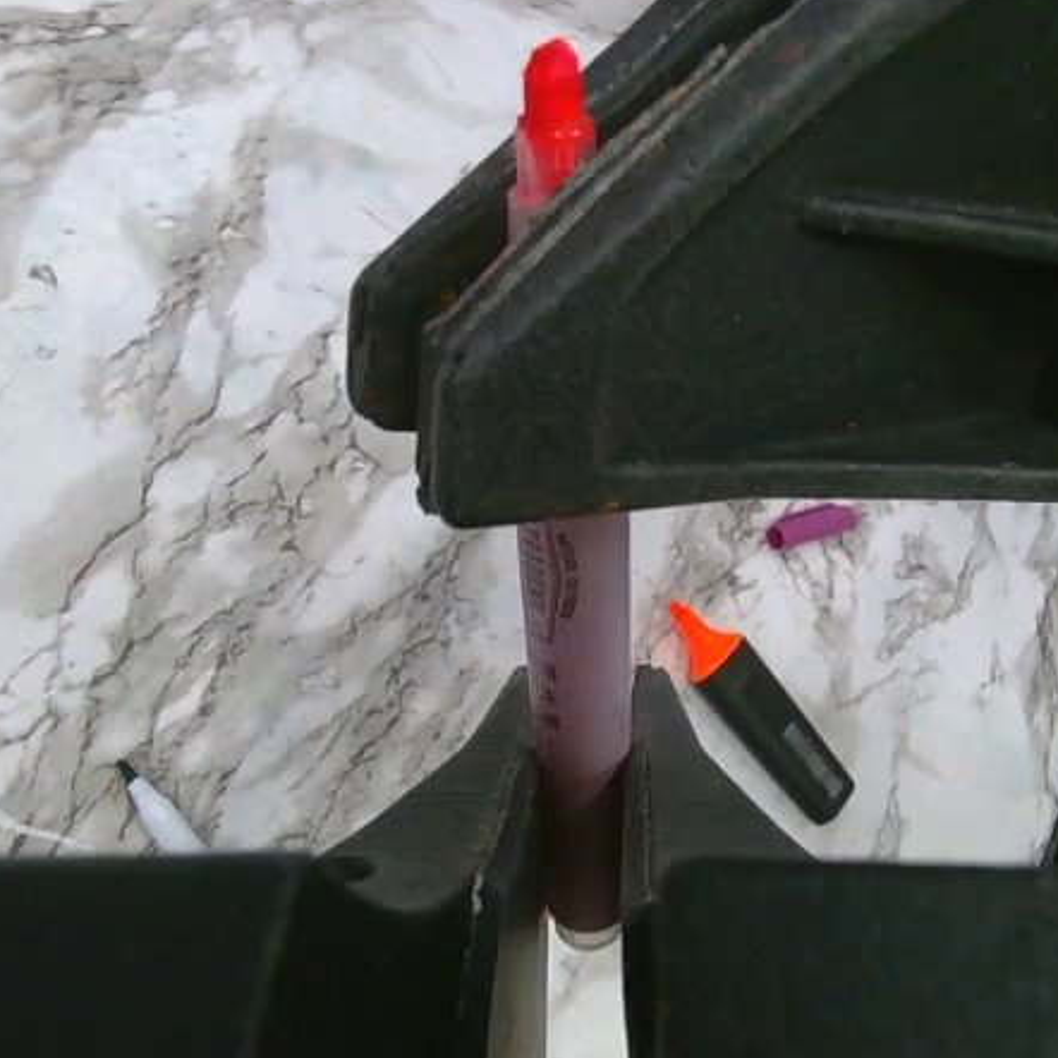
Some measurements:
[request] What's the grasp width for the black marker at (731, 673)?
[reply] 2.4 centimeters
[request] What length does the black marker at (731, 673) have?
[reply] 9.8 centimeters
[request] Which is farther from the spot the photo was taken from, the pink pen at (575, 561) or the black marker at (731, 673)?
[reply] The black marker
